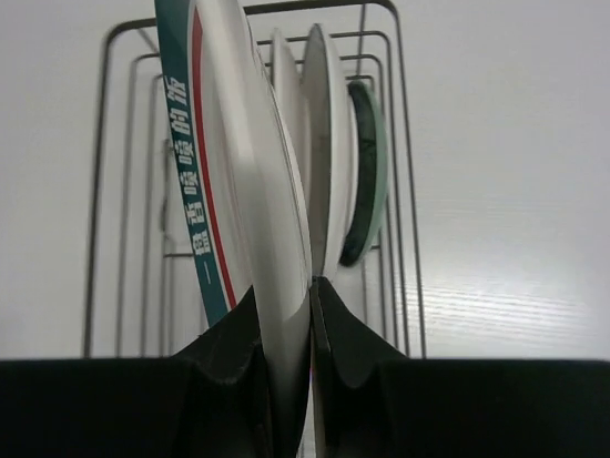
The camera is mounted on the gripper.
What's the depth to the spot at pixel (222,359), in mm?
78
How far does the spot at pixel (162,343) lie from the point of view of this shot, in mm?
430
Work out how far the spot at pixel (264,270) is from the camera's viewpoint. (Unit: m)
0.094
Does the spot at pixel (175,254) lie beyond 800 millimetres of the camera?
No
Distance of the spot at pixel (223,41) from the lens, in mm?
87
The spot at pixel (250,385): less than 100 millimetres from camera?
Yes
